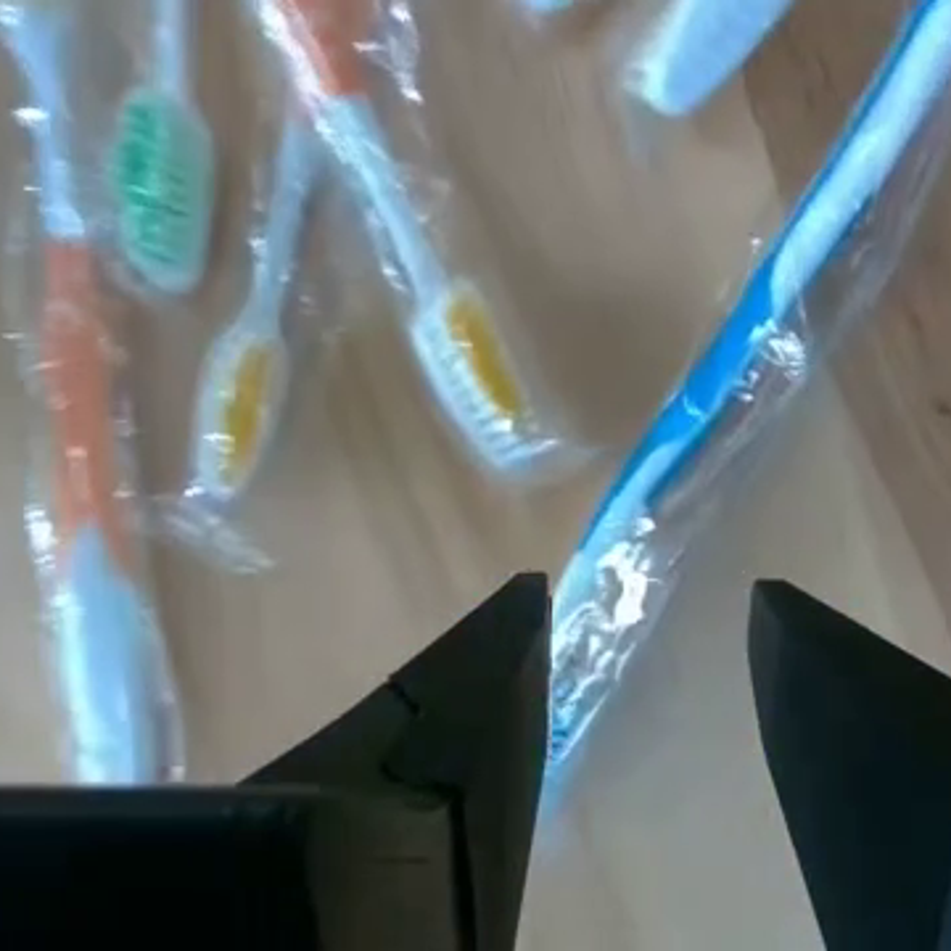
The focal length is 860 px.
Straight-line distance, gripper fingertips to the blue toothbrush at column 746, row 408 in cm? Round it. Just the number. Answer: 6
